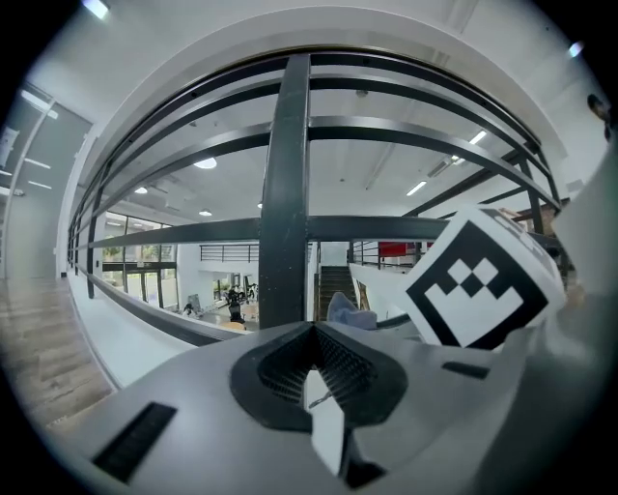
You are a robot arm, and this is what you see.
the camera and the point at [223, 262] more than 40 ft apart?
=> no
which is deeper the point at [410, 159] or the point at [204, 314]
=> It would be the point at [204, 314].
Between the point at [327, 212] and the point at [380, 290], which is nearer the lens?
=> I'd say the point at [380, 290].
